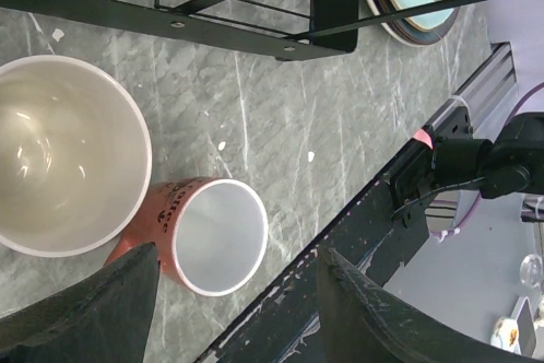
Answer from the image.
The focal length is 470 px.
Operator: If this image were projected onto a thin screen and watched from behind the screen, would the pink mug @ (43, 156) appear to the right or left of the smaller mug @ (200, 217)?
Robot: right
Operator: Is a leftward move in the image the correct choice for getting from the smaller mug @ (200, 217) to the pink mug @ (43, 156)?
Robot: yes
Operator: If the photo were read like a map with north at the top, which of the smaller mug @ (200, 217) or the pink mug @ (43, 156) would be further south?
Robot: the smaller mug
